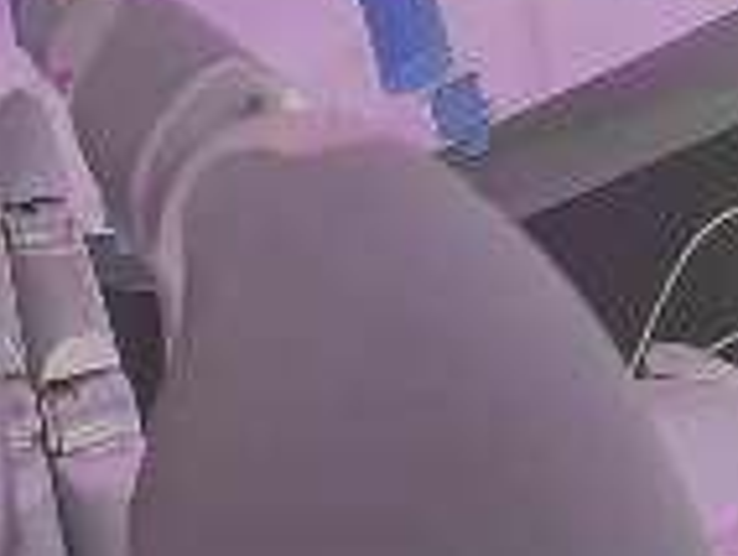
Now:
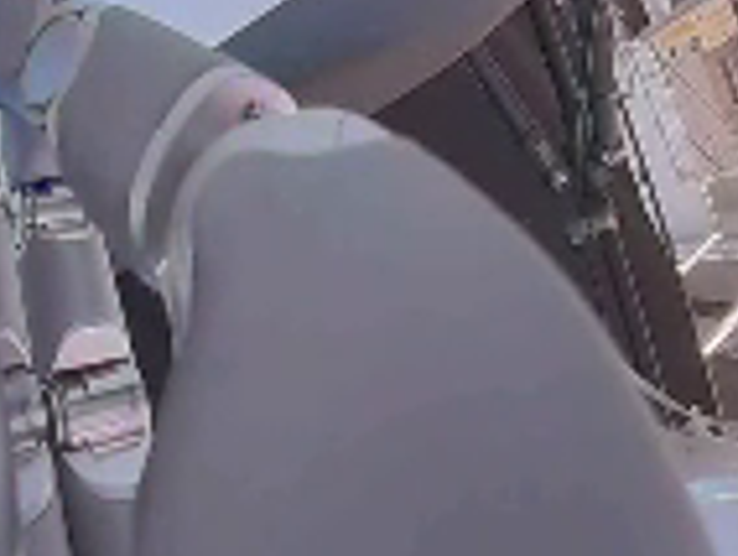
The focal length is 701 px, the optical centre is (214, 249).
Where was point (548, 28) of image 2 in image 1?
out of view
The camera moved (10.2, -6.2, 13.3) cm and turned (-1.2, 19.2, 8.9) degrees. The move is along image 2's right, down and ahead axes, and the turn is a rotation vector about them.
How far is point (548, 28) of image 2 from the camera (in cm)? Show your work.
Match in image 1: out of view, so can't triangulate
Depth ~ 68.6 cm
